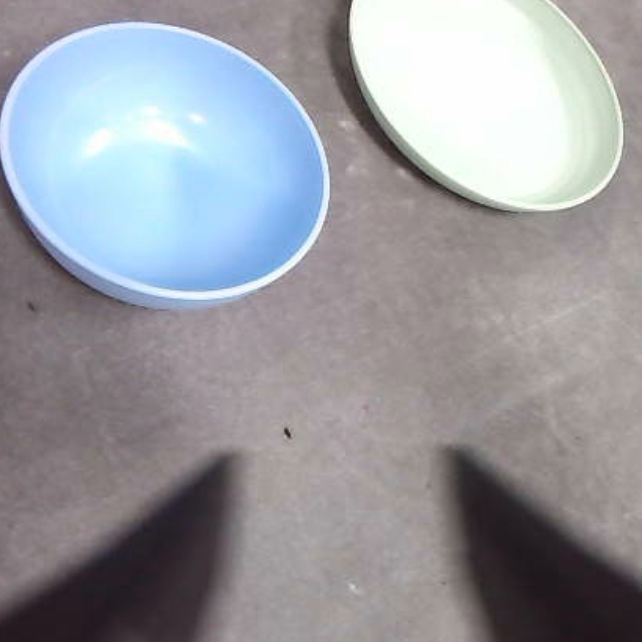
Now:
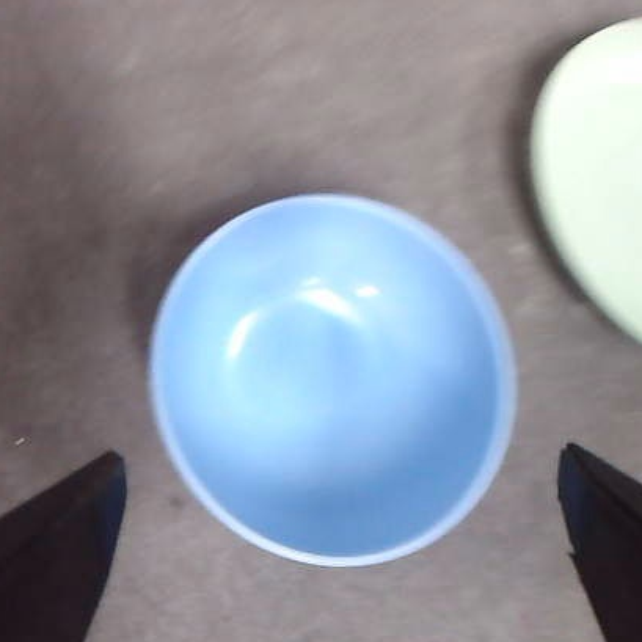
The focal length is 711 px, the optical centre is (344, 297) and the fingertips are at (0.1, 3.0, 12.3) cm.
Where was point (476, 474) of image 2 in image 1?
[300, 246]
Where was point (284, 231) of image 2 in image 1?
[122, 55]
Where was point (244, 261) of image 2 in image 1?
[85, 80]
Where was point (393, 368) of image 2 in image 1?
[228, 189]
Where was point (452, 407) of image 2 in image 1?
[282, 211]
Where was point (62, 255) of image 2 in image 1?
out of view
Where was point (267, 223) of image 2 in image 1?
[105, 42]
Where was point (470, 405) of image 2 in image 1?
[294, 206]
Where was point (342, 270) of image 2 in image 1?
[178, 99]
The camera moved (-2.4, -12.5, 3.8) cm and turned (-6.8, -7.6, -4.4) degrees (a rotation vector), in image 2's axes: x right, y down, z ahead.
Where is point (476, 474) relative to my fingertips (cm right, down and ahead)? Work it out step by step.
Same point in image 1: (300, 246)
Lens distortion: small
Corrected for the turn = (300, 246) rotated by (6.8, 7.6, 4.4) degrees = (402, 160)
Shift in y = 160 - 474 = -314 px
Pixels from centre = 160 - 297 = -137 px
Depth = (focal length * move down - pixels from centre * move ahead) / shift = (711 * (-12.5) - (-137) * 3.8) / (-314) = (-8887.5 - (-520.6)) / (-314) = -8366.9 / (-314) = 26.6 cm
Right of the camera = (x - centre x) * depth / focal length = (476 - 344) * 26.6 / 711 = 4.9 cm
Down from the camera = (y - centre y) * depth / focal length = (474 - 297) * 26.6 / 711 = 6.6 cm
From the fingertips = (right, down, depth) - fingertips = (4.9, 6.6, 26.6) - (0.1, 3.0, 12.3) = (4.8, 3.6, 14.3) cm
Is that point where the fingertips would close? no
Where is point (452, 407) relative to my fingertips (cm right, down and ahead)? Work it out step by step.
Same point in image 1: (282, 211)
Lens distortion: small
Corrected for the turn = (282, 211) rotated by (6.8, 7.6, 4.4) degrees = (386, 123)
Shift in y = 123 - 407 = -284 px
Pixels from centre = 123 - 297 = -174 px
Depth = (focal length * move down - pixels from centre * move ahead) / shift = (711 * (-12.5) - (-174) * 3.8) / (-284) = (-8887.5 - (-661.2)) / (-284) = -8226.3 / (-284) = 29.0 cm
Right of the camera = (x - centre x) * depth / focal length = (452 - 344) * 29.0 / 711 = 4.4 cm
Down from the camera = (y - centre y) * depth / focal length = (407 - 297) * 29.0 / 711 = 4.5 cm
From the fingertips = (right, down, depth) - fingertips = (4.4, 4.5, 29.0) - (0.1, 3.0, 12.3) = (4.3, 1.5, 16.7) cm
Is that point where the fingertips would close? no
